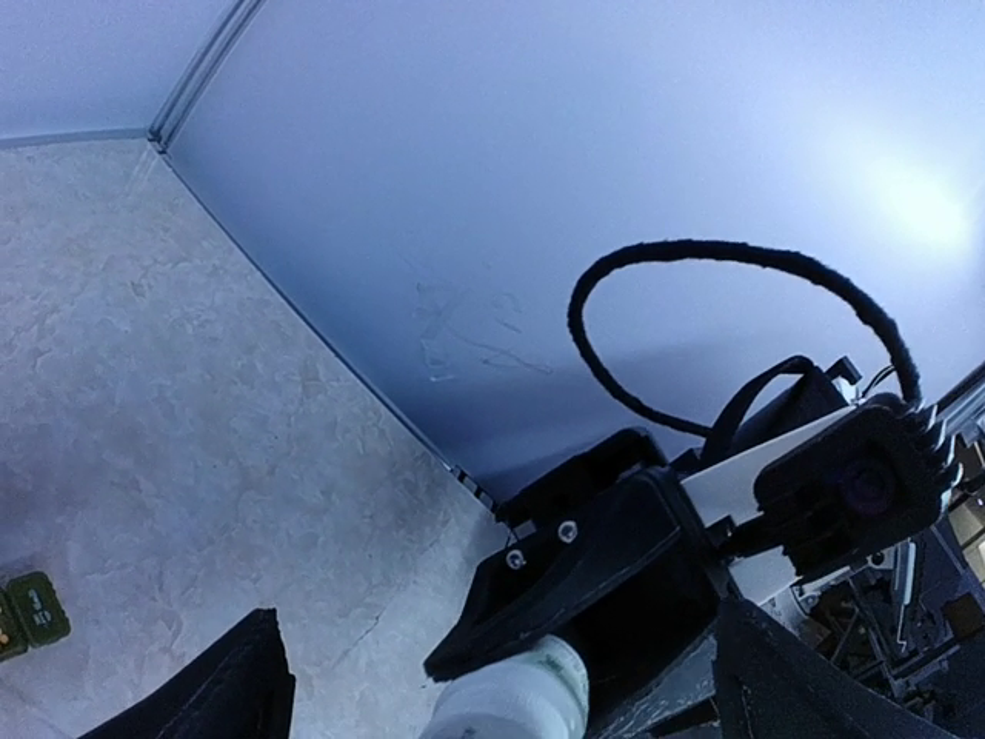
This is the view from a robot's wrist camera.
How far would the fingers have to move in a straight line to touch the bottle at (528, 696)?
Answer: 0.6 in
